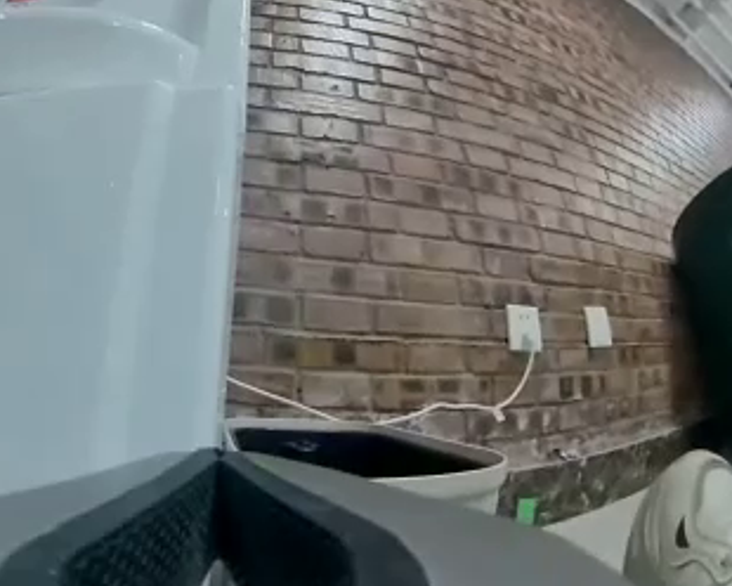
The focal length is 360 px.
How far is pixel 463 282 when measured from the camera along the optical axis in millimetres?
700

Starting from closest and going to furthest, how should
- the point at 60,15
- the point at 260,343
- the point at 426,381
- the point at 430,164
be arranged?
the point at 60,15 < the point at 260,343 < the point at 426,381 < the point at 430,164

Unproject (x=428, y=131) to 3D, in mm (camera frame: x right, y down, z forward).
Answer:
(148, -339, 765)

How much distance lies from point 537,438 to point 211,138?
768mm

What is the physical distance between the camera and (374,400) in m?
0.577

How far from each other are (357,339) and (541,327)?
409mm

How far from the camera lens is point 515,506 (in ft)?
2.056

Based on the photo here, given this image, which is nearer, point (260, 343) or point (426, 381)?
point (260, 343)

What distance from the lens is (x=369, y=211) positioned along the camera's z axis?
654 millimetres

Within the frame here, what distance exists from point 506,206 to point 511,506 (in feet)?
1.891

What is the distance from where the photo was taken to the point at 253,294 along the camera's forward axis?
53.5 cm

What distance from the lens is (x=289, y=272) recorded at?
1.857ft

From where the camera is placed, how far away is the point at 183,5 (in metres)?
0.192

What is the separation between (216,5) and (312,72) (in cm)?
59.2

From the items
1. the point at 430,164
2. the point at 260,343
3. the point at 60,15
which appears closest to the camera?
the point at 60,15

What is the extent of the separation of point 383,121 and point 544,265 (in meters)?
0.451

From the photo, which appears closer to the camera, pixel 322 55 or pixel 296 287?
pixel 296 287

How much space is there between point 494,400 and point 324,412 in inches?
12.73

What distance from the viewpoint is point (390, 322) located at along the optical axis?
62.0 cm

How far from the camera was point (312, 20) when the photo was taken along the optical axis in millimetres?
740

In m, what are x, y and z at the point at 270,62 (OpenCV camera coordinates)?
(-0.167, -0.489, 0.659)

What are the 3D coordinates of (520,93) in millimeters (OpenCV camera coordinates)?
(454, -523, 948)

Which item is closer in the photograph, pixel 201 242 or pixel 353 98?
pixel 201 242
